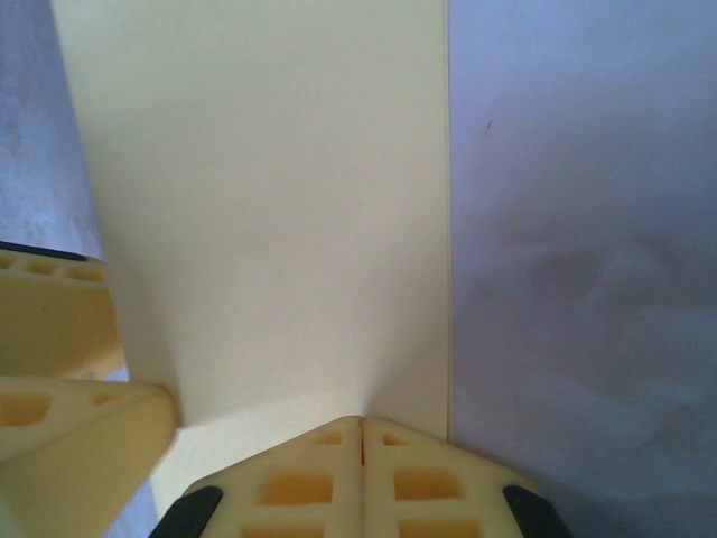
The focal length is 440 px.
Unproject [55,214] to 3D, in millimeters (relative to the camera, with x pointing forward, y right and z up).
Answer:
(216, -150, 29)

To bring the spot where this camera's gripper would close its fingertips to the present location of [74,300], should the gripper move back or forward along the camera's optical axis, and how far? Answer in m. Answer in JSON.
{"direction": "forward", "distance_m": 0.038}

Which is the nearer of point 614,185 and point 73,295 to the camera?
point 614,185

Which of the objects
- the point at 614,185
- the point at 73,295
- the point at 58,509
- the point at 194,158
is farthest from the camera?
the point at 73,295

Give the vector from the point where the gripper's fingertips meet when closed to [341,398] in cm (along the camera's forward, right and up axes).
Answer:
(0.2, -0.4, 0.8)

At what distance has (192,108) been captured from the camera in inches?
4.06

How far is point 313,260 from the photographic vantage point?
3.58 inches

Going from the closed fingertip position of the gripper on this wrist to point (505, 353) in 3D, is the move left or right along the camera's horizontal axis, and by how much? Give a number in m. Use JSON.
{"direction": "right", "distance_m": 0.022}

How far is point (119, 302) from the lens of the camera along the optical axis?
13.5 centimetres

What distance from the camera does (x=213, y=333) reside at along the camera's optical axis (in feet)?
0.393

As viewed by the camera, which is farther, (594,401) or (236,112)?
(236,112)

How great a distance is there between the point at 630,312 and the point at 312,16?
0.070m

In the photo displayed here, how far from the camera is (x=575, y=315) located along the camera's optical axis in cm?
6.0

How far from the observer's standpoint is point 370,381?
0.089m

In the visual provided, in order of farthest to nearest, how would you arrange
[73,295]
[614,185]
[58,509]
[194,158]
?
1. [73,295]
2. [194,158]
3. [58,509]
4. [614,185]

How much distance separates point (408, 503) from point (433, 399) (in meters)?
0.023

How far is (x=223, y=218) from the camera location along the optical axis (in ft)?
0.345

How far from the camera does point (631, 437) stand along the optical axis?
0.058m

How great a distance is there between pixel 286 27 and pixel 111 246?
86 mm

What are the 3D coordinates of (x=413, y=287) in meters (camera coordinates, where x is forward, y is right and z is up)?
(0.077, 0.010, -0.002)

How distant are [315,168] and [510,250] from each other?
0.133ft

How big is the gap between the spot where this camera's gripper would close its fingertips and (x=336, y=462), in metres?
0.023

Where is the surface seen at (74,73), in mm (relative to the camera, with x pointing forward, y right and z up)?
(125, -81, 57)

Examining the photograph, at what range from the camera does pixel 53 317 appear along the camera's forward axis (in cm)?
13.0

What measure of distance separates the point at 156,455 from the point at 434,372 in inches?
2.89

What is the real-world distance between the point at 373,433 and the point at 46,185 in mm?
222

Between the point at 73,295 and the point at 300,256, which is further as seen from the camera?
the point at 73,295
